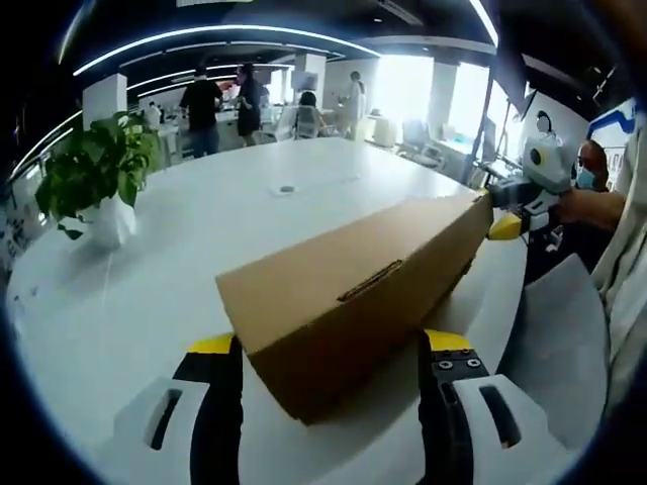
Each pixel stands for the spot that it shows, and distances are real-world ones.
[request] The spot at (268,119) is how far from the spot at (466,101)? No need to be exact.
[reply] 4.0 metres
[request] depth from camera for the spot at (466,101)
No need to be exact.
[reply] 3.1 metres
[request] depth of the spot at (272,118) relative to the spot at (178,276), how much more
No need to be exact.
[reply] 2.3 metres
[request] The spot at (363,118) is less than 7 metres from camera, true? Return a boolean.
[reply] true
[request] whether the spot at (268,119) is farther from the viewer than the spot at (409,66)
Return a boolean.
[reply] false
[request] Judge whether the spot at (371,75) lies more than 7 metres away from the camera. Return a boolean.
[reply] false
